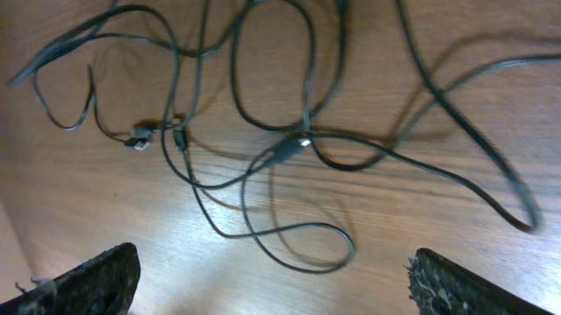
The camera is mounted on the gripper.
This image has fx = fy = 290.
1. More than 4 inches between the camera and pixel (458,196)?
yes
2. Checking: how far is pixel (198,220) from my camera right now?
12.9 inches
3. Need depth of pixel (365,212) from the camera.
8.5 inches
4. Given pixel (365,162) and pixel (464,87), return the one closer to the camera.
pixel (464,87)
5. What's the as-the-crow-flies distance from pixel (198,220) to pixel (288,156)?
6.1 inches
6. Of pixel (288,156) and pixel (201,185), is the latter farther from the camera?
yes
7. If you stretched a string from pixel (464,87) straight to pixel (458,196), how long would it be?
2.7 inches
